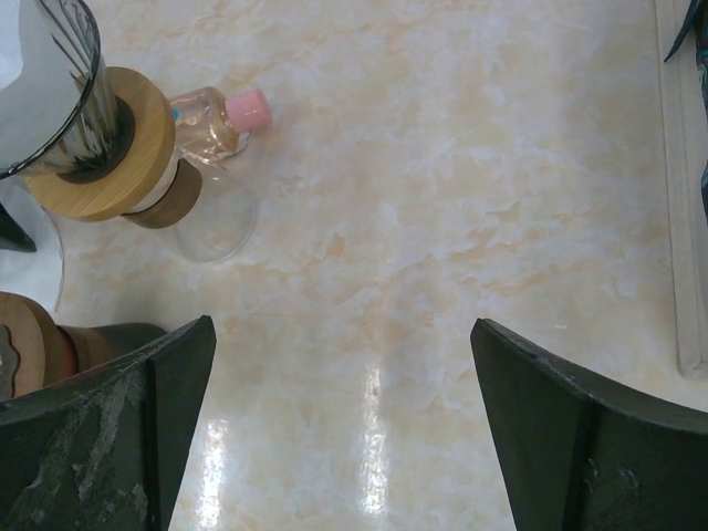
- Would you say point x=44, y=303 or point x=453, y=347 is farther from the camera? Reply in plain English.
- Point x=44, y=303 is the more distant one.
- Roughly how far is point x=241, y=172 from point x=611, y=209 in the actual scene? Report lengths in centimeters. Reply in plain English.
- They're about 31.3 centimeters apart.
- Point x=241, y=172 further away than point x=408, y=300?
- Yep
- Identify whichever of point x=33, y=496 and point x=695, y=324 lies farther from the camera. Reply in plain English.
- Point x=695, y=324, by depth.
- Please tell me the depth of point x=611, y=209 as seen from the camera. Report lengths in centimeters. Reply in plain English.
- Approximately 32.6 centimeters.
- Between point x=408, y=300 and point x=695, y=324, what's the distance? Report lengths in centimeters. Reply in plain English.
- It comes to 19.4 centimeters.
